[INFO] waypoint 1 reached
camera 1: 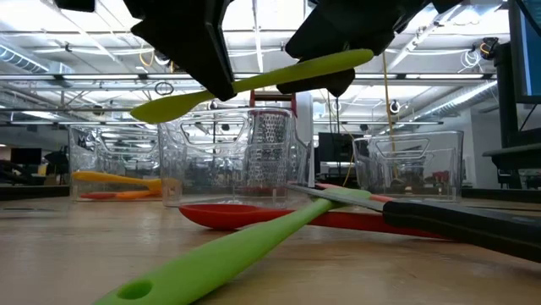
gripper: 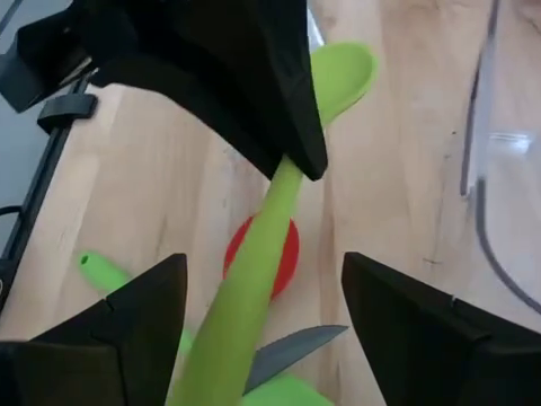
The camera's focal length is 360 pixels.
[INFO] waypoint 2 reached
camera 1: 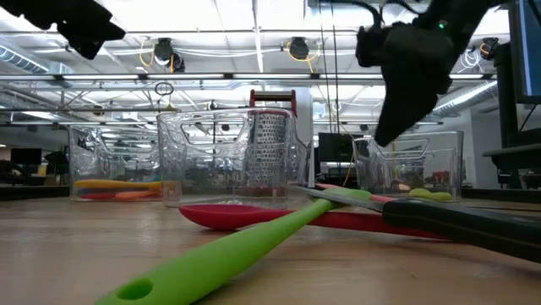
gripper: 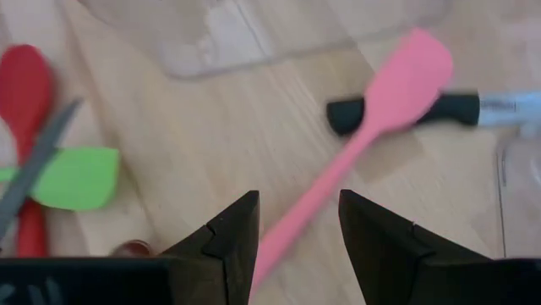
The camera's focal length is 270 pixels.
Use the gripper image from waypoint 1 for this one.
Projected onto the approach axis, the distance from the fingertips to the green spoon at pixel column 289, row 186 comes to 27 millimeters.
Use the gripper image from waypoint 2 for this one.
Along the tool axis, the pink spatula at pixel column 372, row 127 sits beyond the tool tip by 77 millimeters.
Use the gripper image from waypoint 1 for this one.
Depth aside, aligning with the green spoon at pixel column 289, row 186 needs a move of 11 millimeters to the right and 17 millimeters up.
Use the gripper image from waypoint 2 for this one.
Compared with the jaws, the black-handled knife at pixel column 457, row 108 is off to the right.
